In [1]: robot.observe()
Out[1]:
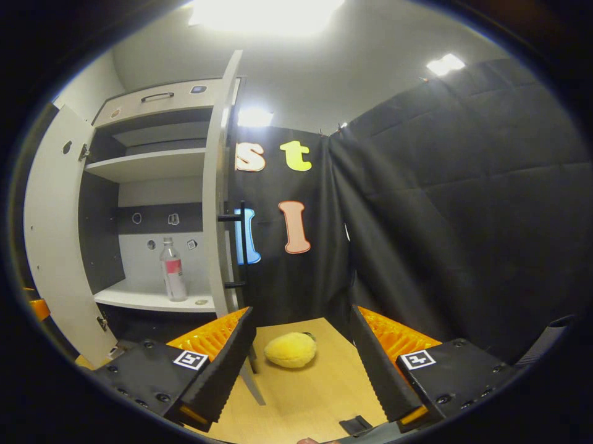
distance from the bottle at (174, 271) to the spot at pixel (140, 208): 407 millimetres.
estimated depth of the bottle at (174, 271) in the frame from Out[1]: 482 millimetres.
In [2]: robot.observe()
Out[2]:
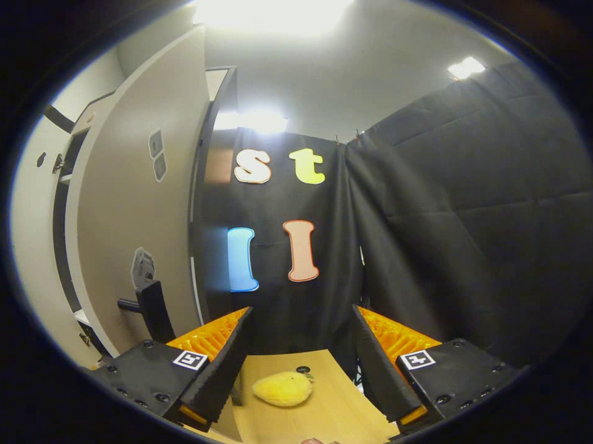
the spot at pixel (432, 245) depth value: 569 millimetres.
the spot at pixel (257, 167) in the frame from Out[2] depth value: 936 millimetres.
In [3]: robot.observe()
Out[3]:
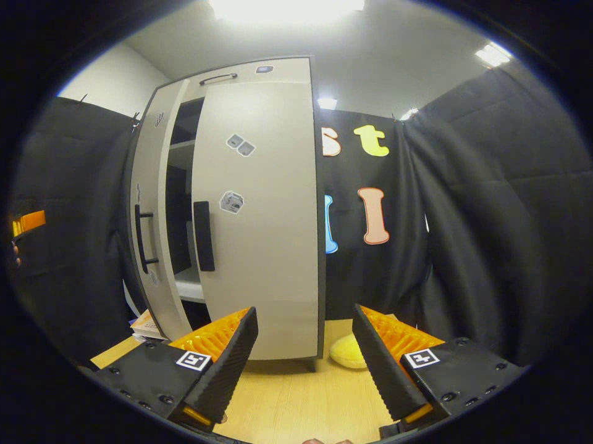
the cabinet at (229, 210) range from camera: 347 millimetres.
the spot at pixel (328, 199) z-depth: 922 millimetres.
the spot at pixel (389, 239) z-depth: 959 millimetres.
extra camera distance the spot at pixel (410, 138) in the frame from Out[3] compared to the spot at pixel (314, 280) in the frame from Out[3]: 595 millimetres.
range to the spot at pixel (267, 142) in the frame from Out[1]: 1151 millimetres.
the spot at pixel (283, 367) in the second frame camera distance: 635 millimetres.
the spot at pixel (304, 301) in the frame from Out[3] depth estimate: 401 millimetres.
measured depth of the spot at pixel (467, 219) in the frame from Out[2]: 449 millimetres.
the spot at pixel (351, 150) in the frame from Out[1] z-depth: 1103 millimetres.
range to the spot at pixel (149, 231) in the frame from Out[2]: 161 millimetres.
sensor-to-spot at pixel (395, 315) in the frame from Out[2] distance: 652 millimetres.
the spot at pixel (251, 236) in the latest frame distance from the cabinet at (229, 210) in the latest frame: 68 millimetres.
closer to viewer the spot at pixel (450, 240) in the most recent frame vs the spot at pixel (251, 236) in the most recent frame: The spot at pixel (251, 236) in the most recent frame.
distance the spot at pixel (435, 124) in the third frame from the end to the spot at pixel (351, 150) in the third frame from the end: 585 millimetres.
